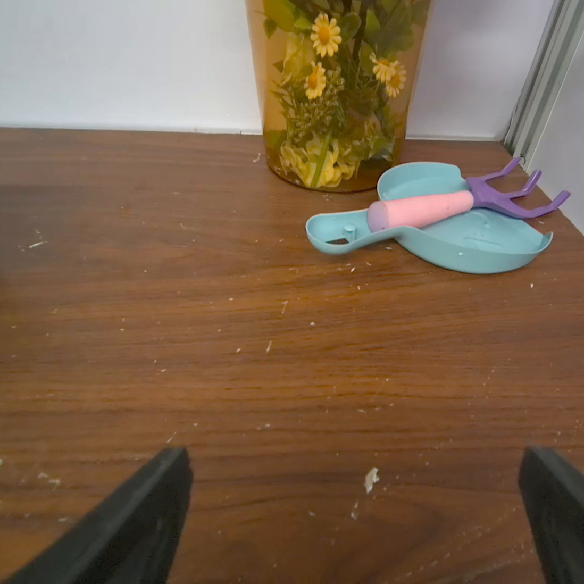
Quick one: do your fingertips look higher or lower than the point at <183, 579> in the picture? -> higher
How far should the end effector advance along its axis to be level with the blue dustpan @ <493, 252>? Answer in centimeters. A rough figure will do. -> ~18 centimeters
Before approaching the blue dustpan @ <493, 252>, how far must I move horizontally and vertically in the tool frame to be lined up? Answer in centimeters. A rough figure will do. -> 11 centimeters to the right; 2 centimeters down
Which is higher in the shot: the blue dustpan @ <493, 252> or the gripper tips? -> the blue dustpan @ <493, 252>
